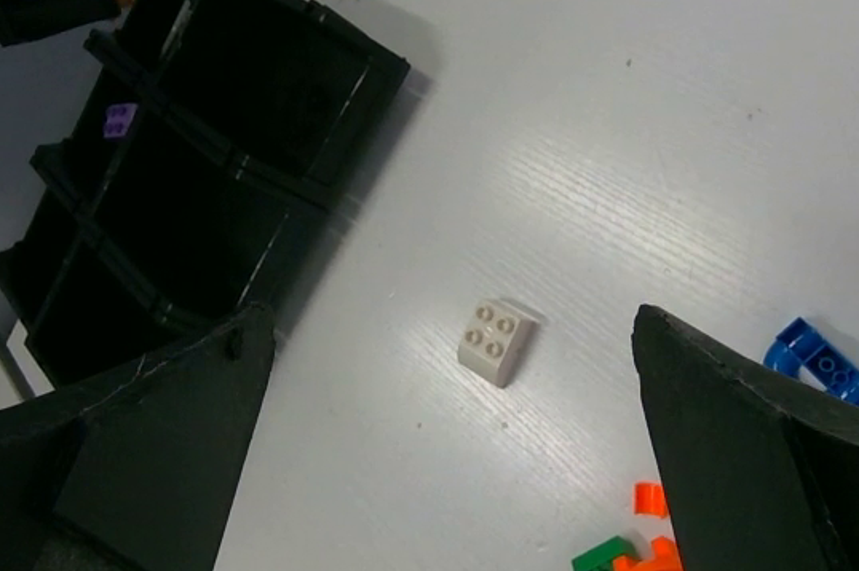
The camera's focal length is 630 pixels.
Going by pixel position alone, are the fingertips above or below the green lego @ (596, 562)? Above.
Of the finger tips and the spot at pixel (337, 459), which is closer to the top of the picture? The finger tips.
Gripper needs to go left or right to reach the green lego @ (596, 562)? Right.
